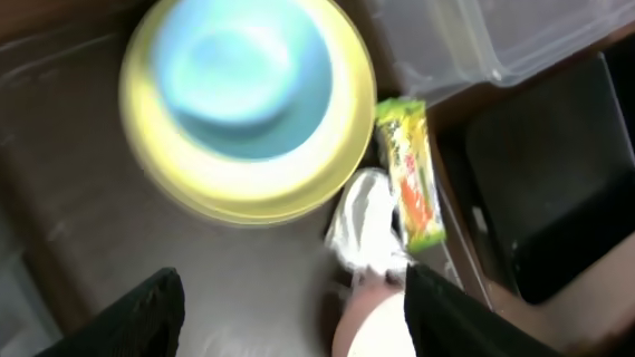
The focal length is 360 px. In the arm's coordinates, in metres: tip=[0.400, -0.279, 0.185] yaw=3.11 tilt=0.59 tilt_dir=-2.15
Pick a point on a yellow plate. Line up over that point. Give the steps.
Yellow plate: pixel (262, 191)
Spot straight below the gripper: (208, 211)
Offset right in the image ≈ 0.042 m
Offset up in the image ≈ 0.014 m
Image right, in the arm's axes = (cos(yaw), sin(yaw)) = (cos(3.11), sin(3.11)) = (-1.000, 0.032)
Image up, in the arm's axes = (-sin(yaw), cos(yaw)) = (-0.032, -1.000)
Move = offset right * image right + offset up * image up = 0.042 * (-1.000, 0.032) + 0.014 * (-0.032, -1.000) = (-0.042, -0.013) m
Goal = tip + move = (0.400, -0.279) + (-0.042, -0.013) = (0.358, -0.292) m
Distance to move = sqrt((-0.042)^2 + (-0.013)^2) = 0.044 m
Lined up to begin with (within 0.02 m)? 0.044 >= 0.02, so no
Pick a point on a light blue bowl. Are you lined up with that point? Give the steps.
Light blue bowl: pixel (240, 63)
Spot straight below the gripper: (208, 211)
Offset right in the image ≈ 0.022 m
Offset up in the image ≈ 0.112 m
Image right, in the arm's axes = (cos(yaw), sin(yaw)) = (cos(3.11), sin(3.11)) = (-1.000, 0.032)
Image up, in the arm's axes = (-sin(yaw), cos(yaw)) = (-0.032, -1.000)
Move = offset right * image right + offset up * image up = 0.022 * (-1.000, 0.032) + 0.112 * (-0.032, -1.000) = (-0.026, -0.111) m
Goal = tip + move = (0.400, -0.279) + (-0.026, -0.111) = (0.374, -0.390) m
Distance to move = sqrt((-0.026)^2 + (-0.111)^2) = 0.114 m
Lined up (within 0.02 m)? 0.114 >= 0.02, so no
